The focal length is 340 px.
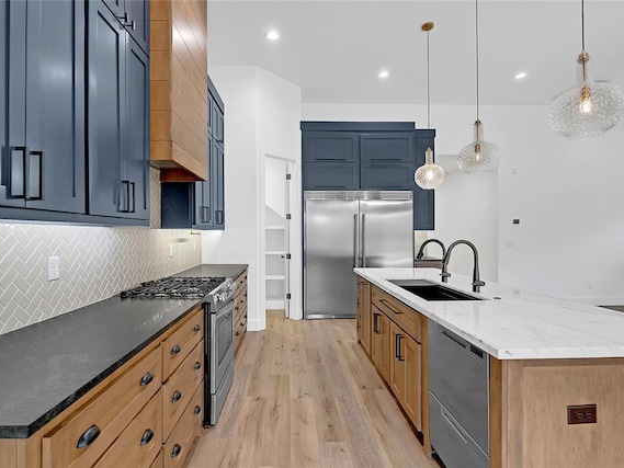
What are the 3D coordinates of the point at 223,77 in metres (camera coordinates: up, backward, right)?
(2.10, -4.49, -1.19)

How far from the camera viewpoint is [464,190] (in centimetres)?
690

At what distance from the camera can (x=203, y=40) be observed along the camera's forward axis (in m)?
2.68

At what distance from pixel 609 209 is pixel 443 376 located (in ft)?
20.9

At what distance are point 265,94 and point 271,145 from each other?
2.23 ft

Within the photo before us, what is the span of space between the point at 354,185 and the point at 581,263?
428 cm

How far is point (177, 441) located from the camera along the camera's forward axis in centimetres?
167

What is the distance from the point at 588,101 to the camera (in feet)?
7.18

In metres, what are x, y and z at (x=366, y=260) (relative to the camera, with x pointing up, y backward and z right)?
(-0.40, -5.25, 0.83)

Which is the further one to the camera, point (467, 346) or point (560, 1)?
point (560, 1)

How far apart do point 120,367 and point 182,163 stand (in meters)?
1.41

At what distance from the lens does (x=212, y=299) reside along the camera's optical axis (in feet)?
7.15

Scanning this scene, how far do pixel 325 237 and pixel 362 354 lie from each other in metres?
1.99

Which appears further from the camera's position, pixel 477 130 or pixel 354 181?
pixel 354 181

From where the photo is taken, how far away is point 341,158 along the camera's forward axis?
537cm

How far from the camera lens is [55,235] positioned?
1598 mm

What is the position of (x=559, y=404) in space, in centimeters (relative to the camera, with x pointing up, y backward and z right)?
(-64, -131, 93)

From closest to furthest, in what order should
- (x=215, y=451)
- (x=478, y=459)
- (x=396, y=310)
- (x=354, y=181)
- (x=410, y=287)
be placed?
(x=478, y=459) < (x=215, y=451) < (x=396, y=310) < (x=410, y=287) < (x=354, y=181)

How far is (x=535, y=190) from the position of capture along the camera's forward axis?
19.8ft

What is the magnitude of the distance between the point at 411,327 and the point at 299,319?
3.16m

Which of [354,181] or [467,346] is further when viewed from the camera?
[354,181]

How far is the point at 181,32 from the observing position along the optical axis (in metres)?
2.15

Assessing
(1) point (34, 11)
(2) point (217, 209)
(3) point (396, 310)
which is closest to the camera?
(1) point (34, 11)
